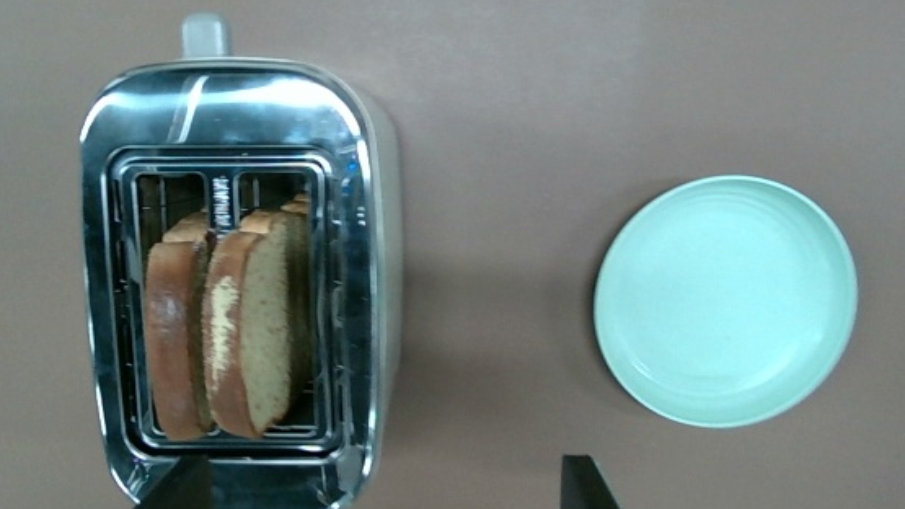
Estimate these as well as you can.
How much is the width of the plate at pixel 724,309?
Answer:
Around 199 mm, I'd say.
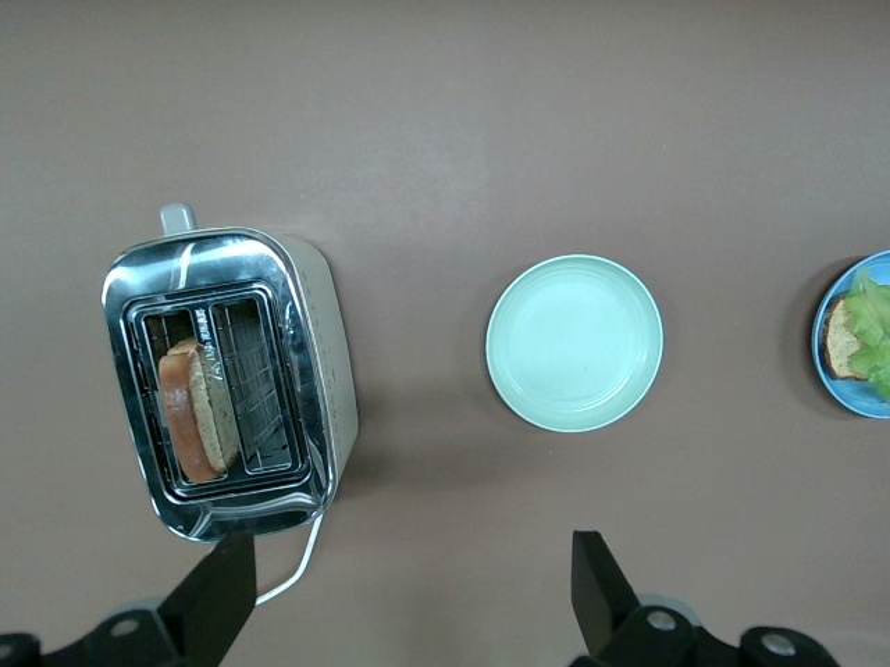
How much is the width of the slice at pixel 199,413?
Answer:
Around 50 mm, I'd say.
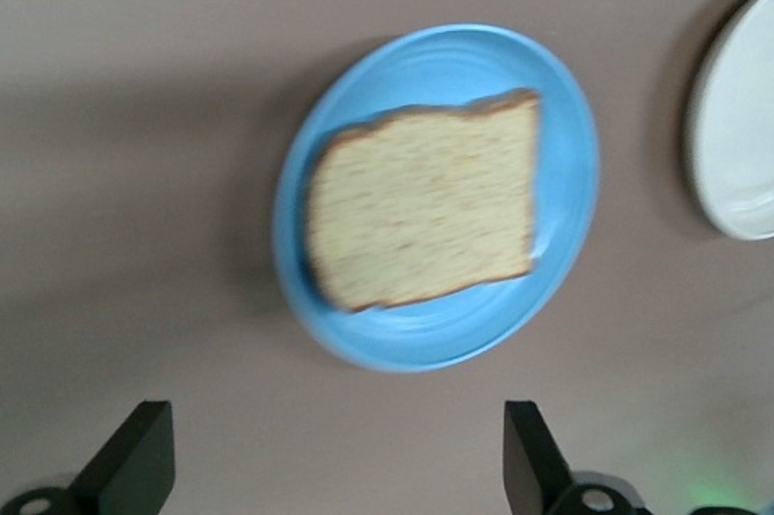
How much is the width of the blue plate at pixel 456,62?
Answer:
Around 207 mm, I'd say.
